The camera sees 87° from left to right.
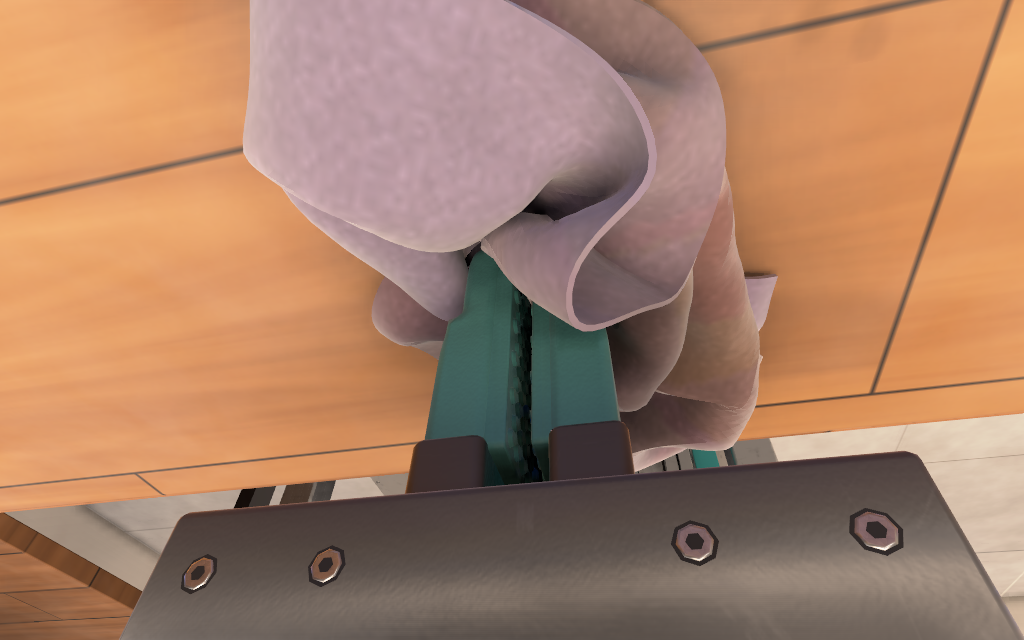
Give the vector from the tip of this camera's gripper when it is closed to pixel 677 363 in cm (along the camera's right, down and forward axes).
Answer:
(3.5, 1.5, 0.6)

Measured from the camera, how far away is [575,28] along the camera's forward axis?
95 mm

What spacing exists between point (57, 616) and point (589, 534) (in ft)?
3.34

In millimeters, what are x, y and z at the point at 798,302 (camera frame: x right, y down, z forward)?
(73, -4, 139)

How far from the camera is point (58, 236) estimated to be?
0.433 feet

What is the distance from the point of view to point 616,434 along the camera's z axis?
0.249ft

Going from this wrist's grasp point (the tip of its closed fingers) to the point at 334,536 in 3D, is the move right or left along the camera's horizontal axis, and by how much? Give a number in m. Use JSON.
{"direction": "left", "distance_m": 0.029}

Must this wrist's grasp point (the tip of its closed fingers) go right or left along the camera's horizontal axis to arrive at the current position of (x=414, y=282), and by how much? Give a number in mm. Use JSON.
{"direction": "left", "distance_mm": 27}

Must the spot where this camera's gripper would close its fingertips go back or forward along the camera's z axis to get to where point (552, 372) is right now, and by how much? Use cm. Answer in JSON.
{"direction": "back", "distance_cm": 4.3}

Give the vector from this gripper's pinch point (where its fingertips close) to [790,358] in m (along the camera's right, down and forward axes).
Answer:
(0.072, 0.015, 0.022)

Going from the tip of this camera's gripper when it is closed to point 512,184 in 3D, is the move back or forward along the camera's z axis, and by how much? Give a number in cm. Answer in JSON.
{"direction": "back", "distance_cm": 4.5}

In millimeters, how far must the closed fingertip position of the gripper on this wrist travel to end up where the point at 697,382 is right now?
44

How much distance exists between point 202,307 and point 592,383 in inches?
4.54

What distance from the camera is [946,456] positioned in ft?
4.64

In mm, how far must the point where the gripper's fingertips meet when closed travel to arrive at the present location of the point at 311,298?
61

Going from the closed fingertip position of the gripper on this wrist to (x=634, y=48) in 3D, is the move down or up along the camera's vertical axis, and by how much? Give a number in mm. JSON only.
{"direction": "up", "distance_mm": 43}

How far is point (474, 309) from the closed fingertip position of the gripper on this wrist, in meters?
0.03

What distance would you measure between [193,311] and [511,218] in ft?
0.33

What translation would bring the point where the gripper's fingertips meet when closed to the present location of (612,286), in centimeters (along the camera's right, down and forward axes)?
(1.1, -0.2, -3.4)

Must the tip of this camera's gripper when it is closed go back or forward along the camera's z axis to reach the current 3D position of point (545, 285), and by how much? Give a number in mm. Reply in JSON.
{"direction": "back", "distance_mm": 49}
